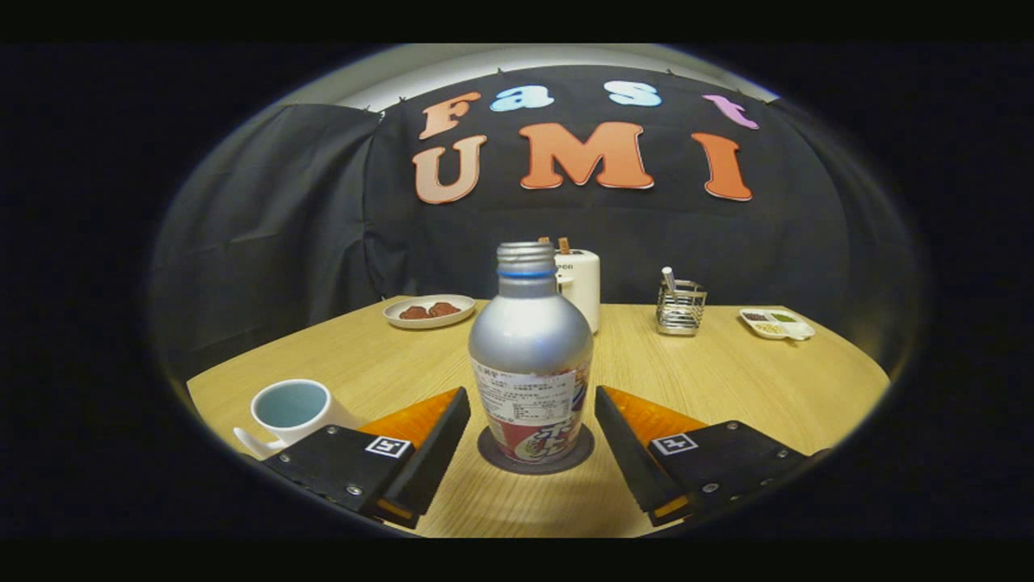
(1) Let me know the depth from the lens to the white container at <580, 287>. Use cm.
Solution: 40 cm or so.
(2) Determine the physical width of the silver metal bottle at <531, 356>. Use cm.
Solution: About 7 cm across.
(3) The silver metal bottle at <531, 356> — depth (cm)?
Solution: Its depth is about 13 cm.
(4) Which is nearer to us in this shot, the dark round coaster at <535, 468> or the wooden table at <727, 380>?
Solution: The nearer one is the dark round coaster.
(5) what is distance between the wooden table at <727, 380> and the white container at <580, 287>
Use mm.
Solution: Best guess: 266 mm.
